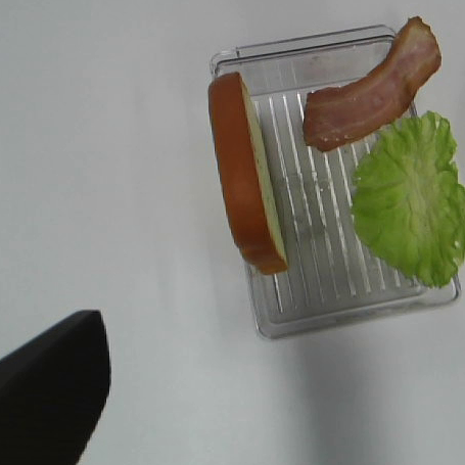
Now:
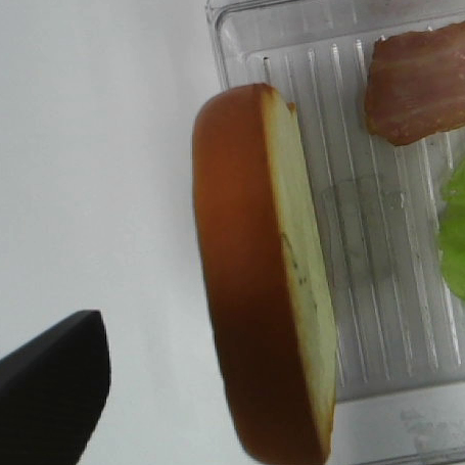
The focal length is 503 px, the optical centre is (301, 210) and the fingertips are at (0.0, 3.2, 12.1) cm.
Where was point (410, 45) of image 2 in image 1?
[328, 94]
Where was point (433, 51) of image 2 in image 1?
[342, 97]
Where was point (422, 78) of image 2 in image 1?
[336, 112]
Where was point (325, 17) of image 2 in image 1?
[277, 76]
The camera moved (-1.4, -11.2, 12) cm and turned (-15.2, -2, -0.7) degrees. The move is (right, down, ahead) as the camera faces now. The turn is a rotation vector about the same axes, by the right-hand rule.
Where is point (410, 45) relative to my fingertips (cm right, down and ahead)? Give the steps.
Same point in image 1: (328, 94)
Lens distortion: small
Corrected for the turn = (328, 94) rotated by (15.2, 2, 0.7) degrees = (352, -60)
Disparity in y = -60 - 45 = -105 px
Pixels from centre = -60 - 210 = -270 px
Depth = (focal length * move down - pixels from centre * move ahead) / disparity = (503 * (-11.2) - (-270) * 12) / (-105) = (-5633.6 - (-3240)) / (-105) = -2393.6 / (-105) = 22.8 cm
Right of the camera = (x - centre x) * depth / focal length = (410 - 301) * 22.8 / 503 = 4.9 cm
Down from the camera = (y - centre y) * depth / focal length = (45 - 210) * 22.8 / 503 = -7.5 cm
From the fingertips = (right, down, depth) - fingertips = (4.9, -7.5, 22.8) - (0.0, 3.2, 12.1) = (4.9, -10.7, 10.7) cm
Between the fingers? no
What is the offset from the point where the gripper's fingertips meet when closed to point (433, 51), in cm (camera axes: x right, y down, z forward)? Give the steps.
Same point in image 1: (342, 97)
Lens distortion: small
Corrected for the turn = (342, 97) rotated by (15.2, 2, 0.7) degrees = (367, -56)
Disparity in y = -56 - 51 = -107 px
Pixels from centre = -56 - 210 = -266 px
Depth = (focal length * move down - pixels from centre * move ahead) / disparity = (503 * (-11.2) - (-266) * 12) / (-107) = (-5633.6 - (-3192)) / (-107) = -2441.6 / (-107) = 22.8 cm
Right of the camera = (x - centre x) * depth / focal length = (433 - 301) * 22.8 / 503 = 6.0 cm
Down from the camera = (y - centre y) * depth / focal length = (51 - 210) * 22.8 / 503 = -7.2 cm
From the fingertips = (right, down, depth) - fingertips = (6.0, -7.2, 22.8) - (0.0, 3.2, 12.1) = (6.0, -10.4, 10.7) cm
Between the fingers? no
